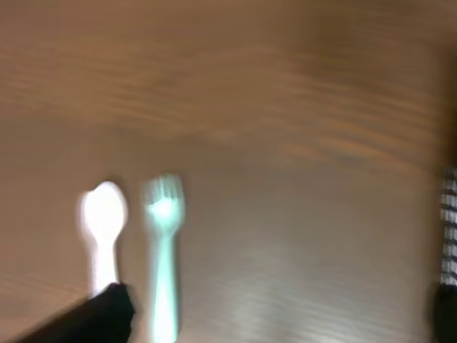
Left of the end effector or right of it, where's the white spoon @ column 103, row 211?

left

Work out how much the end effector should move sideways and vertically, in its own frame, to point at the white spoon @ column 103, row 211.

16.8 centimeters to the left / 11.4 centimeters down

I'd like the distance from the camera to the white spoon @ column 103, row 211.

about 34.9 centimeters

